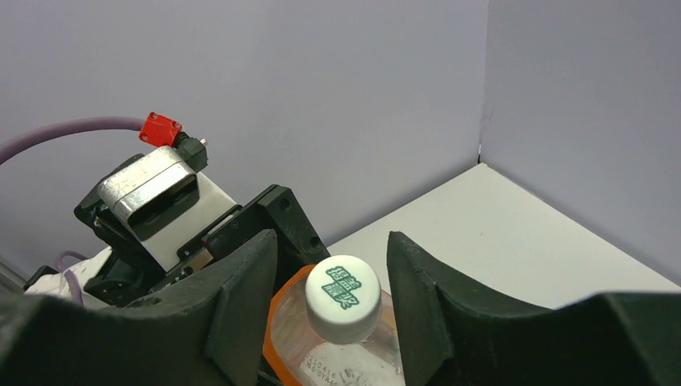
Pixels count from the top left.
Using depth, how far is the bottle at (332, 339) from the white cap at (344, 285)? A rough figure will do.
Answer:
around 21mm
How much jaw opening does the white cap require? A rough figure will do.
Answer:
around 28mm
